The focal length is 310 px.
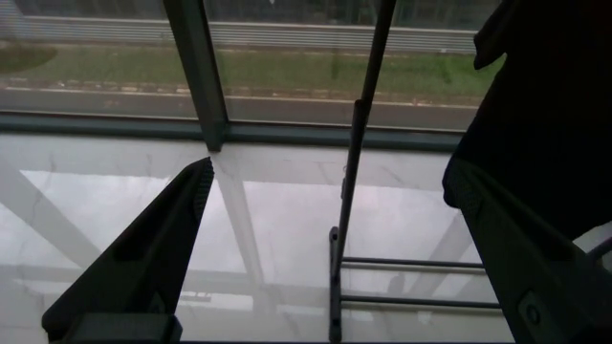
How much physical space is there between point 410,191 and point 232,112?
2.913 feet

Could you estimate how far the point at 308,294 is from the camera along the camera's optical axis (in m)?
1.015

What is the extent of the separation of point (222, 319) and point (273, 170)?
0.613m

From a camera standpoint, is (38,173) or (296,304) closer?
(296,304)

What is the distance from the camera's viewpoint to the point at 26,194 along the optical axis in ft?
4.262

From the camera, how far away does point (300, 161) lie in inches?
53.62

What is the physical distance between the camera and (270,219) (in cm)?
119.5

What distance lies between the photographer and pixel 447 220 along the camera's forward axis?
116.4 cm

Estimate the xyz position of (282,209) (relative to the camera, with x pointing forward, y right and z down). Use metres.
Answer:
(1.220, -0.080, 0.136)

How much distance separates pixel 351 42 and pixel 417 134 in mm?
513

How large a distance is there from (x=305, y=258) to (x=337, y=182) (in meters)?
0.348

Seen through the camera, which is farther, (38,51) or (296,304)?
(38,51)

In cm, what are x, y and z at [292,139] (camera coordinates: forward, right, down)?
(141.8, -5.0, -16.3)

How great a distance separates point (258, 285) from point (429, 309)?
0.557m

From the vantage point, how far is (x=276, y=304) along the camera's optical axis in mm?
999

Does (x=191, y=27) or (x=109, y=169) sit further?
(x=109, y=169)

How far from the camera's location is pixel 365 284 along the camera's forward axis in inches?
40.84

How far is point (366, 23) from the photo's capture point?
1149 millimetres

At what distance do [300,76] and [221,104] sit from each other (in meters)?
0.382

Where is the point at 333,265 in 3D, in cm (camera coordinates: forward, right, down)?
(101.5, 9.8, 29.4)

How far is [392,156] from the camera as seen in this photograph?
137.1cm
